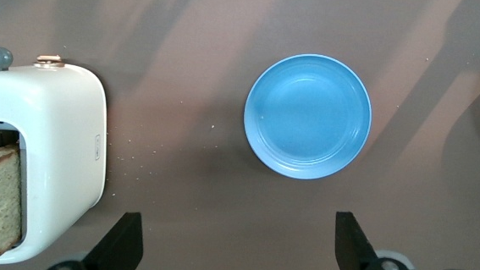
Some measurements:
[request] In a left-right flipped copy of this image, is the toaster to the left or right of the gripper?
[reply] Right
[request] Which edge of the photo, left or right, is the toaster farther from?
[reply] Right
